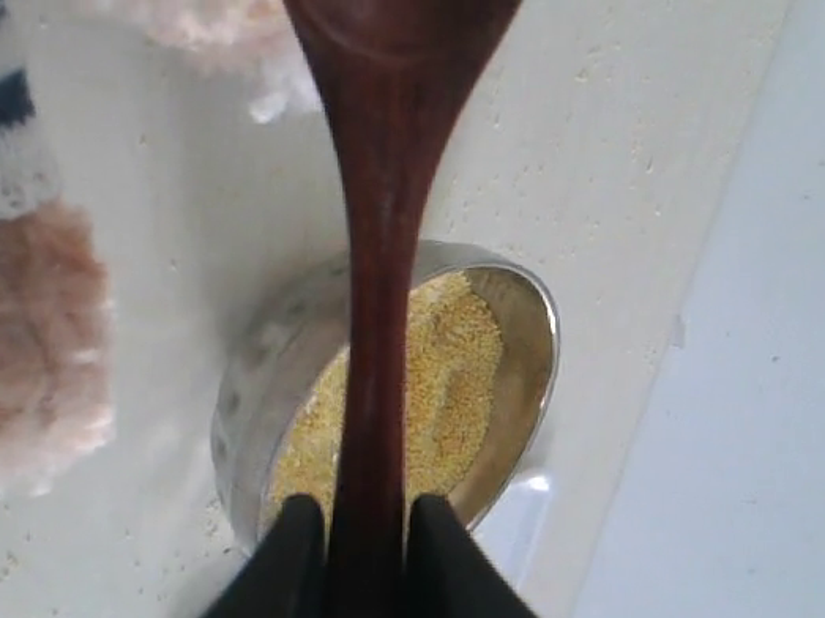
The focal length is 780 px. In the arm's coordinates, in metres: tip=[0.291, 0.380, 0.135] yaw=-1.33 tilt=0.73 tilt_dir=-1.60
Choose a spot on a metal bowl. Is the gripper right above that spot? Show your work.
Metal bowl: pixel (297, 335)
Where the gripper would land: (16, 250)
Error right in the image ≈ 0.058 m
Error up in the image ≈ -0.025 m
Image right, in the arm's axes = (cos(yaw), sin(yaw)) = (cos(-1.33), sin(-1.33)) = (0.238, -0.971)
Image up, in the arm's axes = (-sin(yaw), cos(yaw)) = (0.971, 0.238)
Move = error right × image right + error up × image up = 0.058 × (0.238, -0.971) + (-0.025) × (0.971, 0.238) = (-0.010, -0.062) m
Goal = tip + move = (0.291, 0.380) + (-0.010, -0.062) = (0.281, 0.318) m
Distance to move = √((-0.010)² + (-0.062)²) = 0.063 m
Lined up (within 0.02 m)? 0.063 ≥ 0.02, so no
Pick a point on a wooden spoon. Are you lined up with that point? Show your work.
Wooden spoon: pixel (398, 63)
Where the gripper would land: (16, 250)
Error right in the image ≈ 0.020 m
Error up in the image ≈ 0.067 m
Image right, in the arm's axes = (cos(yaw), sin(yaw)) = (cos(-1.33), sin(-1.33)) = (0.238, -0.971)
Image up, in the arm's axes = (-sin(yaw), cos(yaw)) = (0.971, 0.238)
Move = error right × image right + error up × image up = 0.020 × (0.238, -0.971) + 0.067 × (0.971, 0.238) = (0.070, -0.003) m
Goal = tip + move = (0.291, 0.380) + (0.070, -0.003) = (0.361, 0.377) m
Distance to move = √(0.070² + (-0.003)²) = 0.070 m
Lined up (within 0.02 m)? 0.070 ≥ 0.02, so no
